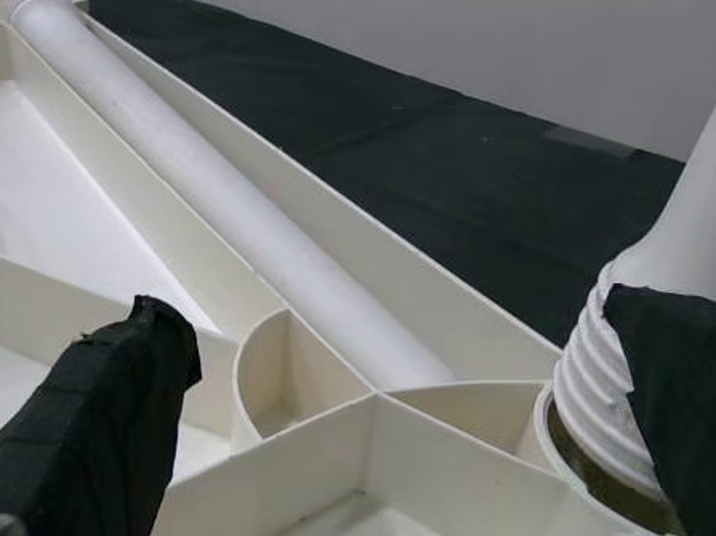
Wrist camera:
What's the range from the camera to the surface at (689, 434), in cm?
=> ~8.4 cm
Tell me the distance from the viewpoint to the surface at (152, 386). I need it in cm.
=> ~8.7 cm
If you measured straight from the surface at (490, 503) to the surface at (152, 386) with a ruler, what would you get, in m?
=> ~0.102 m
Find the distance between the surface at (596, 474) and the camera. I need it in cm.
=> ~15.0 cm
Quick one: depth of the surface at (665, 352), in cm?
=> ~9.0 cm
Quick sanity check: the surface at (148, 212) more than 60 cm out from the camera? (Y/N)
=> N
